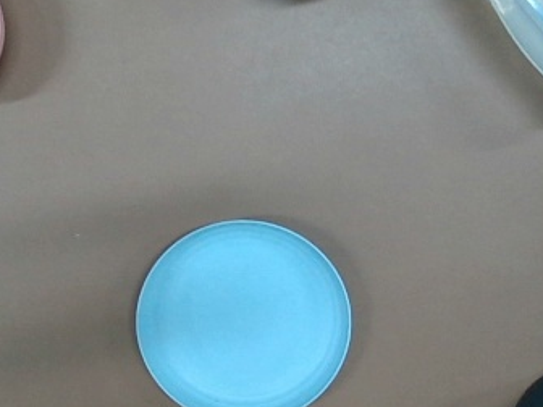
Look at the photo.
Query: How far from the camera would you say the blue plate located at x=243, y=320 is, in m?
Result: I'd say 0.596 m.
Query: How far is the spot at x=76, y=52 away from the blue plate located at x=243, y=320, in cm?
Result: About 29.0 cm.
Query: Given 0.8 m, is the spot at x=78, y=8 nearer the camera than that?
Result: Yep.
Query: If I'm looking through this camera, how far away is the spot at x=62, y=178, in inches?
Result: Around 22.7 in.
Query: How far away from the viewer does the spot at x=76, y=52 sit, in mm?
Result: The depth is 560 mm.
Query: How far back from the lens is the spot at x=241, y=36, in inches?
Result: I'd say 22.1 in.
